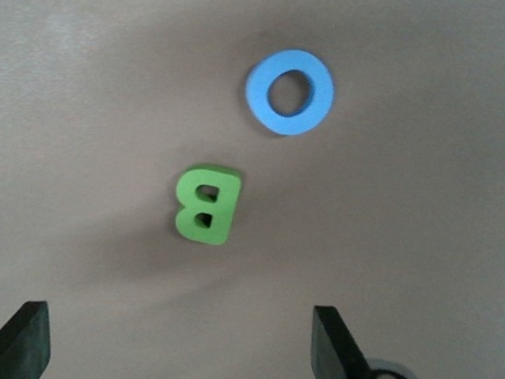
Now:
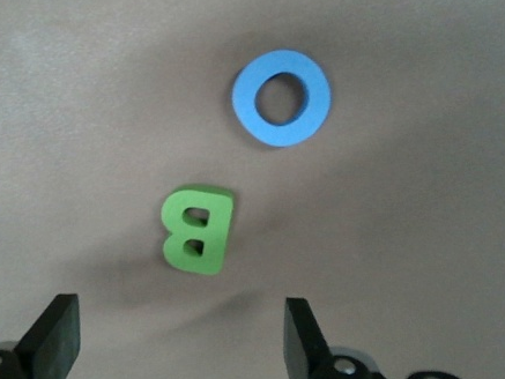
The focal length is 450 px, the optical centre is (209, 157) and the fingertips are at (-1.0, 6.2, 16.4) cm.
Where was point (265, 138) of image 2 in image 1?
[273, 127]
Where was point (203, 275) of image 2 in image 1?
[210, 244]
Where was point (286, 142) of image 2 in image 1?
[292, 131]
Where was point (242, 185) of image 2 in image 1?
[249, 166]
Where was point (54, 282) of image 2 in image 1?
[61, 256]
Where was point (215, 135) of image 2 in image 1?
[227, 122]
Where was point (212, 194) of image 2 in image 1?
[222, 174]
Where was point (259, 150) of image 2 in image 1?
[267, 137]
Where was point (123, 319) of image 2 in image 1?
[131, 286]
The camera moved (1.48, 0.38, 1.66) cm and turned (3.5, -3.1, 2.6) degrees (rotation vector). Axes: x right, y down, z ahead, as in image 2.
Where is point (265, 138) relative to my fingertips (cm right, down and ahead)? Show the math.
Same point in image 1: (273, 127)
Lens distortion: small
Without the rotation = (273, 127) rotated by (-3.5, 3.1, -2.6) degrees = (297, 151)
Disparity in x = 297 - 265 = 32 px
Pixels from centre = 297 - 209 = 88 px
Depth = (focal length * move right - pixels from centre * move ahead) / disparity = (450 * 1.48 - 88 * 1.66) / 32 = (666 - 146.08) / 32 = 519.92 / 32 = 16.2 cm
Right of the camera = (x - centre x) * depth / focal length = (265 - 209) * 16.2 / 450 = 2.0 cm
Down from the camera = (y - centre y) * depth / focal length = (138 - 157) * 16.2 / 450 = -0.7 cm
Offset = (right, down, depth) - fingertips = (2.0, -0.7, 16.2) - (-1.0, 6.2, 16.4) = (3.0, -6.9, -0.2) cm
Between the fingers? no
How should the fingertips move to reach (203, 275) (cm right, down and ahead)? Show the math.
Same point in image 1: (210, 244)
Lens distortion: small
Without the rotation = (210, 244) rotated by (-3.5, 3.1, -2.6) degrees = (239, 272)
Disparity in x = 239 - 203 = 36 px
Pixels from centre = 239 - 209 = 30 px
Depth = (focal length * move right - pixels from centre * move ahead) / disparity = (450 * 1.48 - 30 * 1.66) / 36 = (666 - 49.8) / 36 = 616.2 / 36 = 17.1 cm
Right of the camera = (x - centre x) * depth / focal length = (203 - 209) * 17.1 / 450 = -0.2 cm
Down from the camera = (y - centre y) * depth / focal length = (275 - 157) * 17.1 / 450 = 4.5 cm
Offset = (right, down, depth) - fingertips = (-0.2, 4.5, 17.1) - (-1.0, 6.2, 16.4) = (0.8, -1.7, 0.7) cm
Between the fingers? maybe
